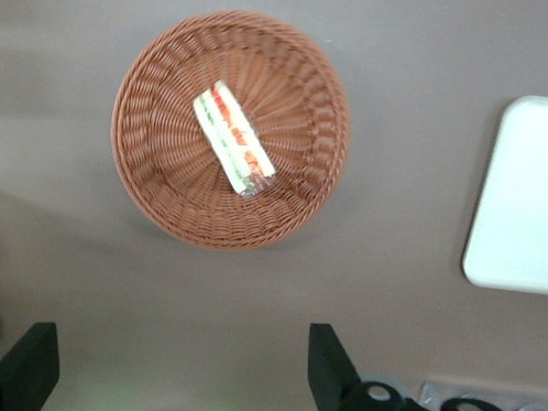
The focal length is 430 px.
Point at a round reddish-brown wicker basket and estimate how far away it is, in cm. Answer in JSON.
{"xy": [283, 79], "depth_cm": 54.9}
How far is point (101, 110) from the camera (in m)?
0.577
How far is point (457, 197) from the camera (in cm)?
59.1
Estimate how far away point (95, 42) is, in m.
0.555
